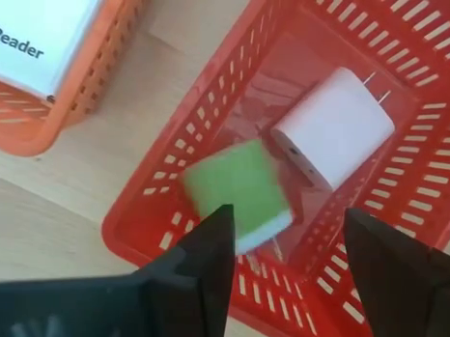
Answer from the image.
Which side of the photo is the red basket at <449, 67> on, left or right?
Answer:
Right
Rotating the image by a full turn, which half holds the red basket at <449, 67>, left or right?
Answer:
Right
